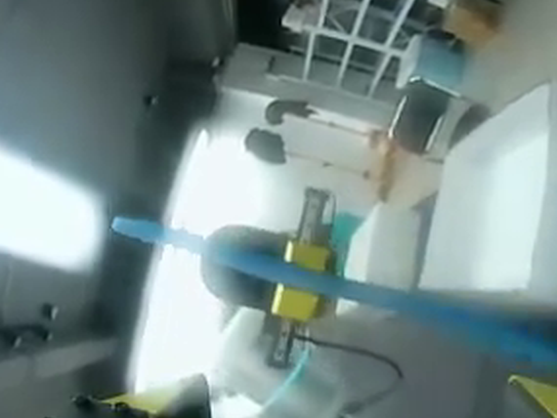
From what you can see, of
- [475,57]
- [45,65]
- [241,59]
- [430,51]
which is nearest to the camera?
[45,65]

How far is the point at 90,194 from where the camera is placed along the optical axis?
409.1cm

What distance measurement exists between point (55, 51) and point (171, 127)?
238.3cm

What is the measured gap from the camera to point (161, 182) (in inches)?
194.22

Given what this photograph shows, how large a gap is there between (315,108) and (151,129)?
2.079m

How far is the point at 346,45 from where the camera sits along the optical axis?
4.381 metres

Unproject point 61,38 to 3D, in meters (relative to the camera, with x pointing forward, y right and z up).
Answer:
(2.708, -1.748, 1.311)

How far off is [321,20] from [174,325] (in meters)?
3.644

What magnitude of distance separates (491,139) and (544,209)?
0.940 ft

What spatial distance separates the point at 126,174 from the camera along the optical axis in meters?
4.729

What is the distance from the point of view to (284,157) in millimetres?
4784

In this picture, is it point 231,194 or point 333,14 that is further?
point 231,194

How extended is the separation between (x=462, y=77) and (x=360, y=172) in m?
1.776

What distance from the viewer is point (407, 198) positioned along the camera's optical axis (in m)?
3.961

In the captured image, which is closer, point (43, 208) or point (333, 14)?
point (43, 208)

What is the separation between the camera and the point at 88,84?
3.354m

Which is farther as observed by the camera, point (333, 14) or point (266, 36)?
point (266, 36)

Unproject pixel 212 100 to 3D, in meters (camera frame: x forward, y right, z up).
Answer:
(5.111, -0.879, 1.368)

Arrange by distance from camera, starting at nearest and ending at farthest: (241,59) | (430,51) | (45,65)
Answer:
(45,65), (430,51), (241,59)

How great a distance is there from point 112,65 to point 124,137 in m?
0.992

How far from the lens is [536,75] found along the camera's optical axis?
1.964 metres

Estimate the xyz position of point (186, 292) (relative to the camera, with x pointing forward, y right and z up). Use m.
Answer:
(4.633, -1.082, -0.934)

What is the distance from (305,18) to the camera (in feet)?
12.848
